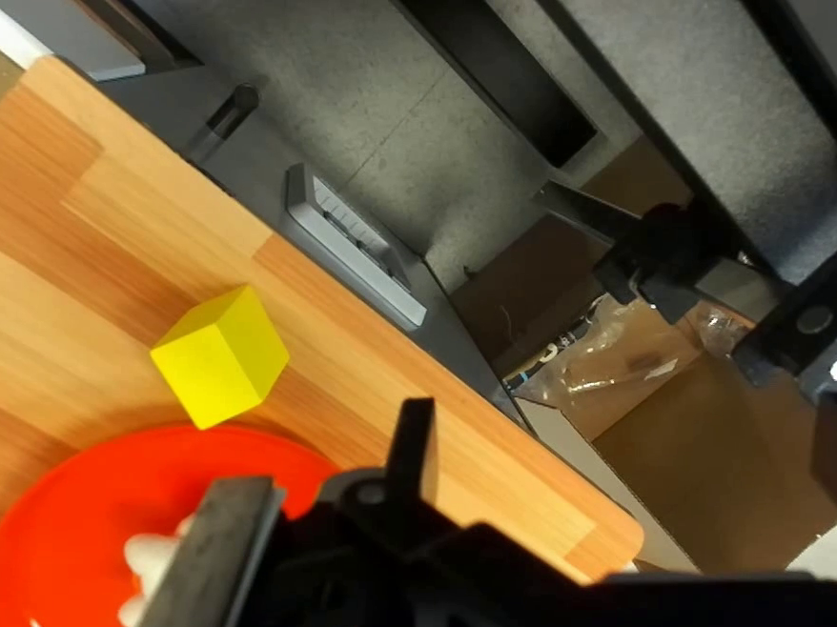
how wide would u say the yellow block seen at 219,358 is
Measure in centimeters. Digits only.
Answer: 5
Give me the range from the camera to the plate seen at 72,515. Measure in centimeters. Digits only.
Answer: 33
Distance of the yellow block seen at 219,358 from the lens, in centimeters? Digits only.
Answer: 29
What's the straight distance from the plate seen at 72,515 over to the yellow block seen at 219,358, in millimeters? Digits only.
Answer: 120
